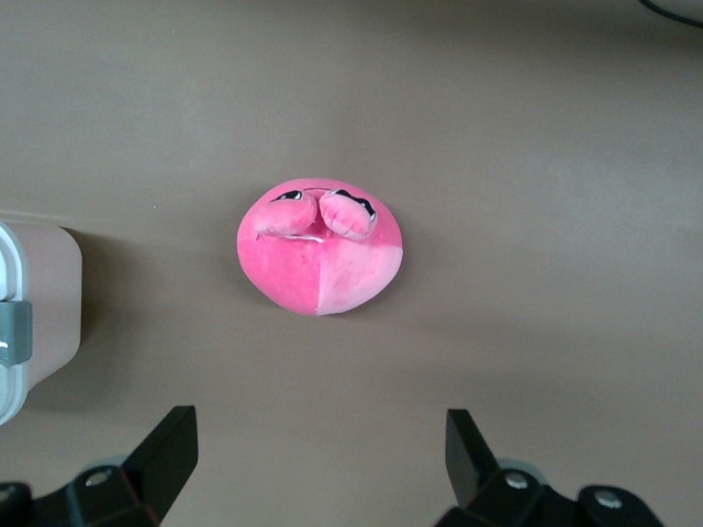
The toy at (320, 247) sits 421 millimeters from the camera.
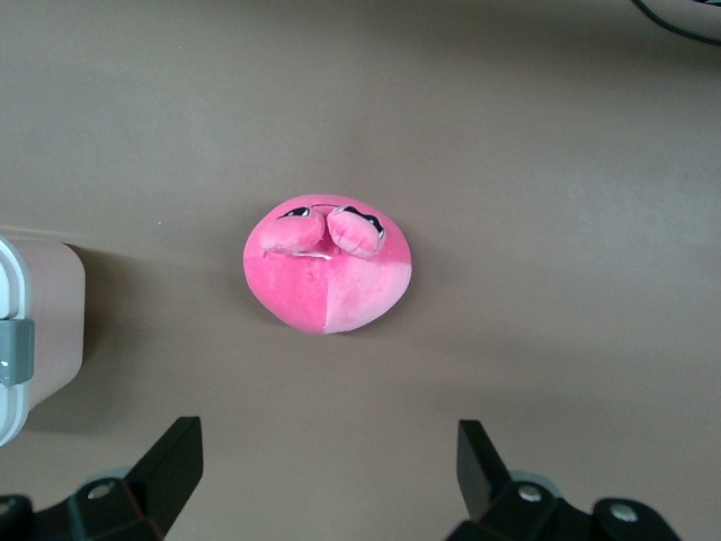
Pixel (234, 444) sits 591 millimeters from the camera.
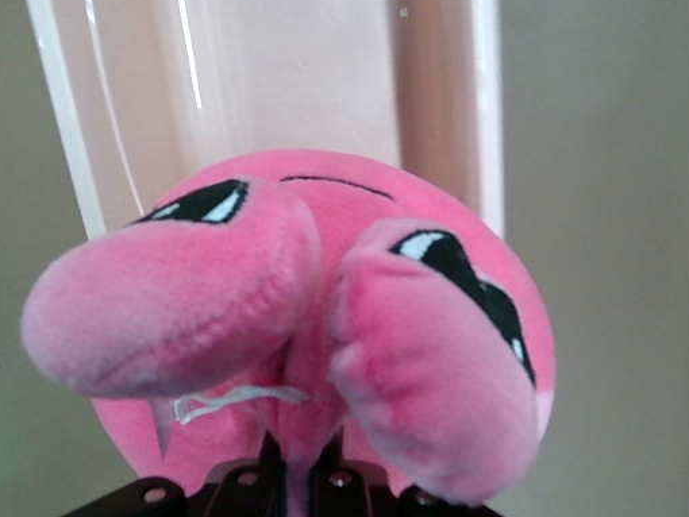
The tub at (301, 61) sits 399 millimeters from the camera.
